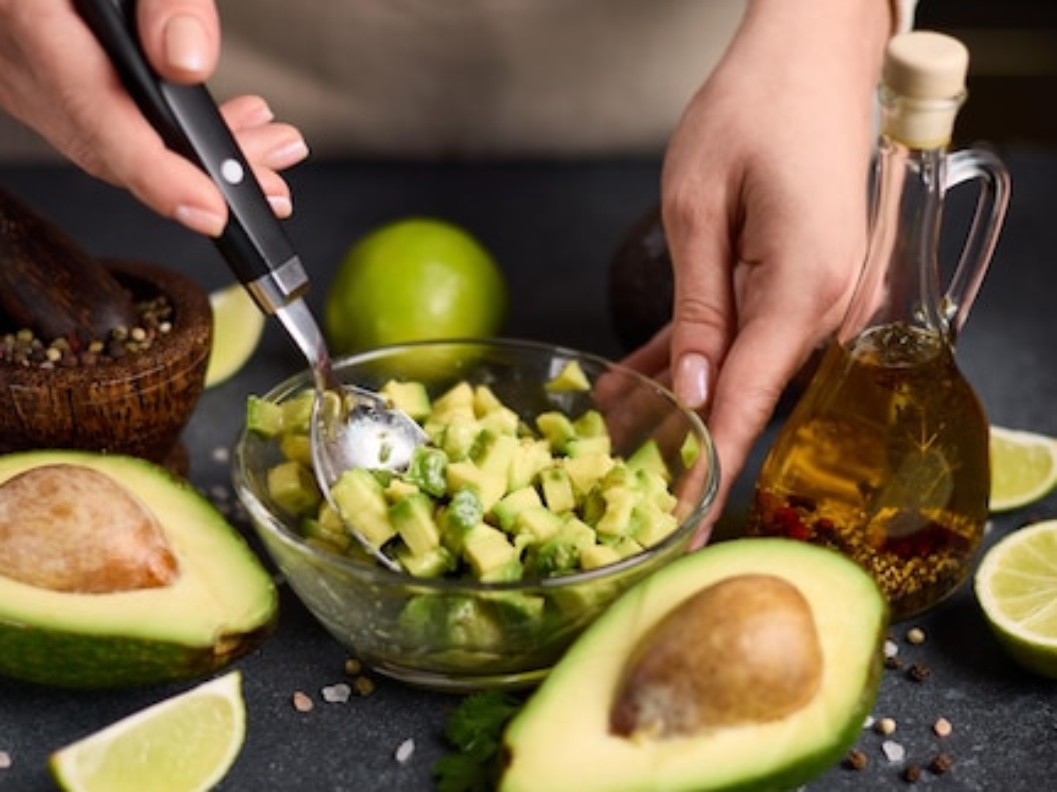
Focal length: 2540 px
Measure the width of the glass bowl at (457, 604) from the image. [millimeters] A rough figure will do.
124
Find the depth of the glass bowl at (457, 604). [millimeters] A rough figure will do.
703
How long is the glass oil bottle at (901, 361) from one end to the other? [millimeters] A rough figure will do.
170
